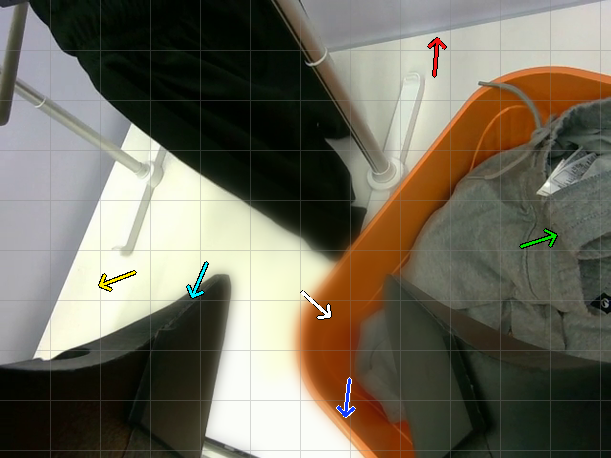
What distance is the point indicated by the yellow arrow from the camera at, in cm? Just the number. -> 75
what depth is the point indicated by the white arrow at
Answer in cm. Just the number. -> 39
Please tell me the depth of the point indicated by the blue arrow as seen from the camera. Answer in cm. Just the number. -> 32
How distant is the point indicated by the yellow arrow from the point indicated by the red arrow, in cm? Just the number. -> 79
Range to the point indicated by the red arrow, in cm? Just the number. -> 63
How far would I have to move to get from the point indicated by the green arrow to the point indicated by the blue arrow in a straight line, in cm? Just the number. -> 25
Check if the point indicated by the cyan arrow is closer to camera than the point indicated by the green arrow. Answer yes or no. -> yes
